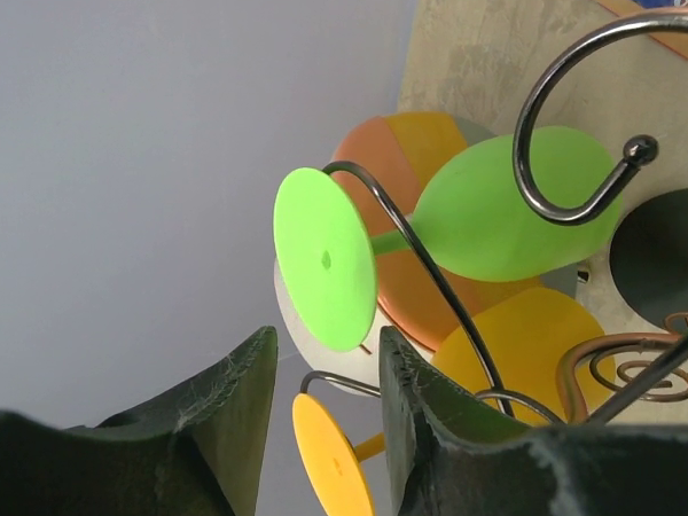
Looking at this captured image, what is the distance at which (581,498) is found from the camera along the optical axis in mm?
30

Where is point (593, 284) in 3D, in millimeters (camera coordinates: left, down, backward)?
(-246, 27, -431)

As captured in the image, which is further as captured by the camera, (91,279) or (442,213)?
(91,279)

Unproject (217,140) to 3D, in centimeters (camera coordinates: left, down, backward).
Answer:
(14.5, -13.4, -51.3)

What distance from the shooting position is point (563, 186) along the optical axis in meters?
0.221

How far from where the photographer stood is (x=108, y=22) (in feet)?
1.323

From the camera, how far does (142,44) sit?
0.426 m

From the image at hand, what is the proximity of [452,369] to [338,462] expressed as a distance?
0.079 meters

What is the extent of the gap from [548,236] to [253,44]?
0.394 meters

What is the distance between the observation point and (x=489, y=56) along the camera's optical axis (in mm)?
474

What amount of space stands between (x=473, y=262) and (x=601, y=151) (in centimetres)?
10.0

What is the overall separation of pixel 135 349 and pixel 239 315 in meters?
0.144

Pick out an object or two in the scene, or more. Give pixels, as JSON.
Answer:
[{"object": "yellow glass", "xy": [520, 338]}, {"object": "green wine glass", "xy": [502, 218]}]

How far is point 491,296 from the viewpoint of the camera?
0.964 feet

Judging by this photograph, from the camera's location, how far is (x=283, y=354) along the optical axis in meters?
0.756

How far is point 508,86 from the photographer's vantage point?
0.462m

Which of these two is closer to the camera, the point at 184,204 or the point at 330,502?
the point at 330,502

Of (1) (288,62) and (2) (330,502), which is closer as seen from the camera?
(2) (330,502)
